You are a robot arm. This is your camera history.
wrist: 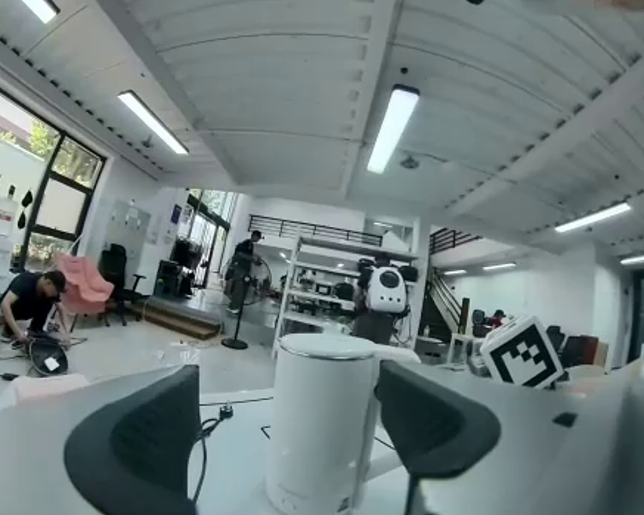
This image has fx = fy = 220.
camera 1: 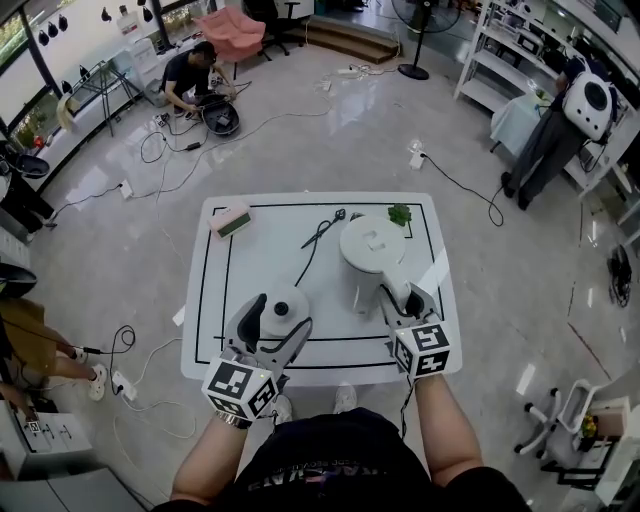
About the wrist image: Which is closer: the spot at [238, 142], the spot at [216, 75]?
the spot at [216, 75]
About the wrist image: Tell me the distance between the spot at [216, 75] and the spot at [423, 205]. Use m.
3.62 m
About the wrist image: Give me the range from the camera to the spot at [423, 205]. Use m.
3.81 m
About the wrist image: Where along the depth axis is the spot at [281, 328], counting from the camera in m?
3.04 m
